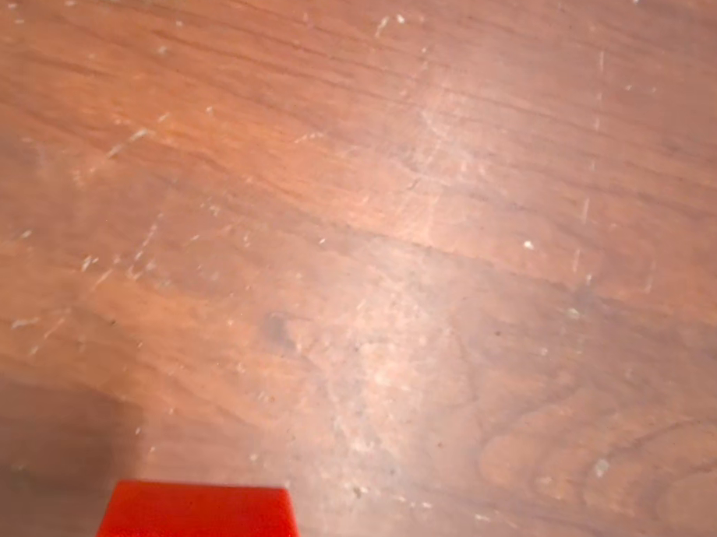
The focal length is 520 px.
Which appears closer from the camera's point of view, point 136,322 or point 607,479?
point 136,322

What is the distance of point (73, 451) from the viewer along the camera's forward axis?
0.421ft

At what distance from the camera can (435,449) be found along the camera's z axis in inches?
6.72

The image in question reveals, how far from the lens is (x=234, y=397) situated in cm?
14.6

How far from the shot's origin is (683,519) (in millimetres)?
206

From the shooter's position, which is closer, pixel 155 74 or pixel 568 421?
pixel 155 74

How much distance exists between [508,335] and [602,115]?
0.066m

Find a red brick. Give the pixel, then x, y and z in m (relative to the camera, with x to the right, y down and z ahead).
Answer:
(194, 535), at (-0.024, 0.037, 0.073)

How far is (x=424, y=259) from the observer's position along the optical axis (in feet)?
0.542

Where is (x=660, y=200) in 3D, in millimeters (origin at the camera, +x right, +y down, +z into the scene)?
(85, -18, 193)

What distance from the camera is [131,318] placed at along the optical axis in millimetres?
133

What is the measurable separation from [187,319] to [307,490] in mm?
60

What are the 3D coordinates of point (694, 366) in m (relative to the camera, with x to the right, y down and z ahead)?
(0.100, 0.030, 0.203)

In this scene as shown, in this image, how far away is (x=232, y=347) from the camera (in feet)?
0.475

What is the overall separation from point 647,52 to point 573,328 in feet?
0.257

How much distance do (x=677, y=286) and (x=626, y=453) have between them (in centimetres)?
5.1

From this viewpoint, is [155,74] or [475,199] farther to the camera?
[475,199]

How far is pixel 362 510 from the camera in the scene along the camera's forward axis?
0.534ft
